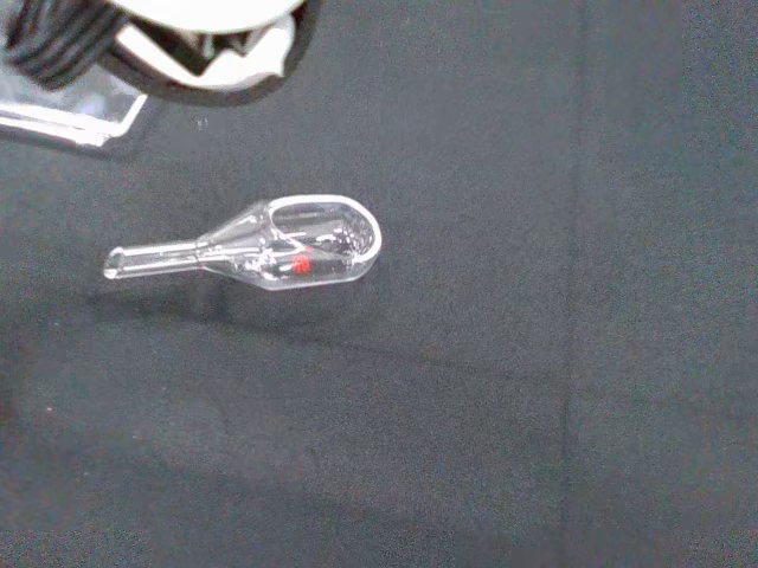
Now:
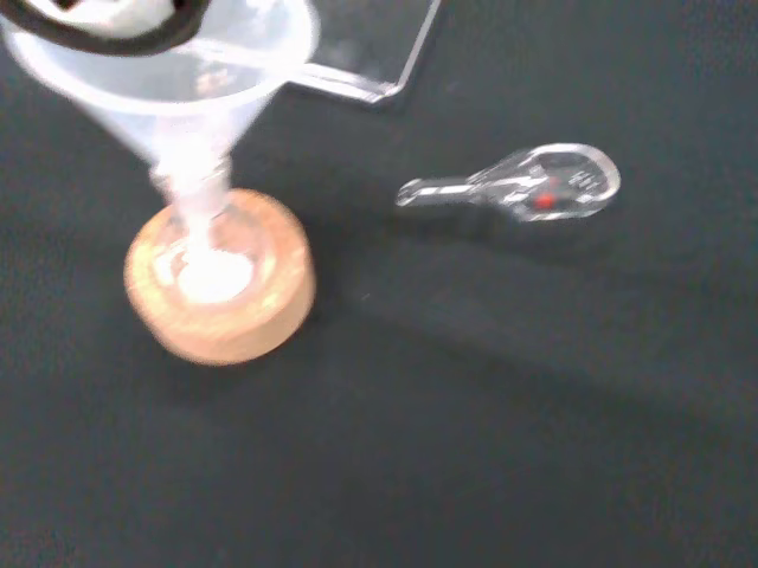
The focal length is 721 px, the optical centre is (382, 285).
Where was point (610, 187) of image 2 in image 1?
[375, 245]
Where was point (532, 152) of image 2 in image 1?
[274, 204]
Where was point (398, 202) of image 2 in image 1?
[107, 274]
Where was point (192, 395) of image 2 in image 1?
out of view
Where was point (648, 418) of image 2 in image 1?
[416, 545]
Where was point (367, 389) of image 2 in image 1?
[36, 542]
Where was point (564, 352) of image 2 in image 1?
[314, 462]
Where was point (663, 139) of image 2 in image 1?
[447, 183]
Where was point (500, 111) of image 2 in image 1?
[255, 155]
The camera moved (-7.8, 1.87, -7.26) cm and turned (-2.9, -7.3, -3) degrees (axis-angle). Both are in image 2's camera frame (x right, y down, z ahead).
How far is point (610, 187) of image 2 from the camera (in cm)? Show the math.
Same point in image 1: (375, 245)
Lens distortion: small
Without the rotation = (375, 245) rotated by (2.9, 7.3, 3) degrees = (470, 210)
Parallax in x = 470 - 610 = -140 px
Pixels from centre = 470 - 382 = 88 px
Depth = (focal length * move right - pixels from centre * move ahead) / parallax = (721 * (-7.8) - 88 * (-7.26)) / (-140) = (-5623.8 - (-638.88)) / (-140) = -4984.92 / (-140) = 35.6 cm
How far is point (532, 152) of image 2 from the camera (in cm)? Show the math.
Same point in image 1: (274, 204)
Lens distortion: small
Without the rotation = (274, 204) rotated by (2.9, 7.3, 3) degrees = (372, 165)
Parallax in x = 372 - 532 = -160 px
Pixels from centre = 372 - 382 = -10 px
Depth = (focal length * move right - pixels from centre * move ahead) / parallax = (721 * (-7.8) - (-10) * (-7.26)) / (-160) = (-5623.8 - 72.6) / (-160) = -5696.4 / (-160) = 35.6 cm
